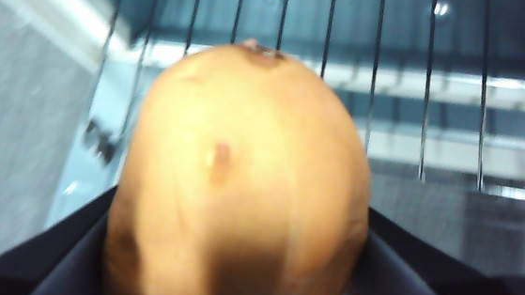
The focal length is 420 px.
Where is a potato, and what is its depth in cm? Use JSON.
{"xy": [238, 192], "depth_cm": 7.6}
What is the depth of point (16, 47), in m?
0.331
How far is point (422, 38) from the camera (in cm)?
25.2
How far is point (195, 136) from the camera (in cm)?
7.8
